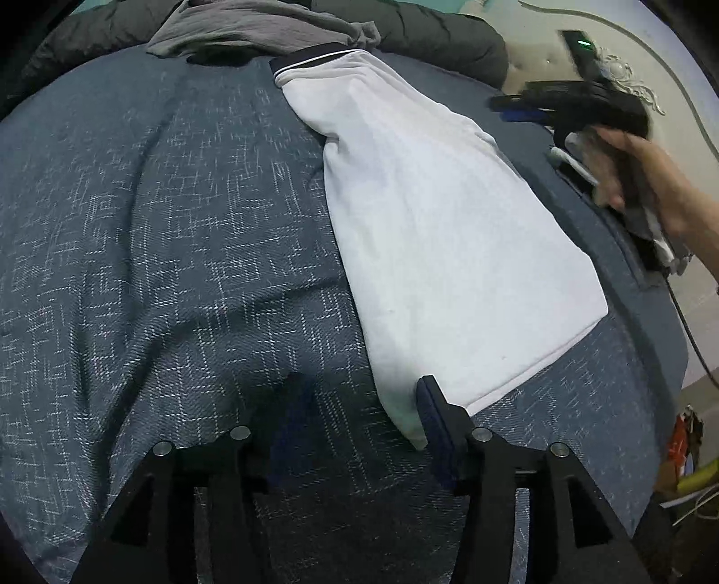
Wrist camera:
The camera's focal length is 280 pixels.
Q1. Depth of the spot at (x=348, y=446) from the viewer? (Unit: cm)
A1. Approx. 10.6 centimeters

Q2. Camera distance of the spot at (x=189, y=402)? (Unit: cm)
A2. Approx. 9.3 centimeters

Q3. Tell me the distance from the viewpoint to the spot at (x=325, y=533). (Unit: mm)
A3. Approx. 84 millimeters

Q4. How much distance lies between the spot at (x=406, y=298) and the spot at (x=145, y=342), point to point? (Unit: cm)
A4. Approx. 12.5 centimeters

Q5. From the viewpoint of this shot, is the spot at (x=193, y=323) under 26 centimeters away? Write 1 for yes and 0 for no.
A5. 1

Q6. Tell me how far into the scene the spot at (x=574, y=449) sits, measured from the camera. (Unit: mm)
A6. Approx. 134 millimeters

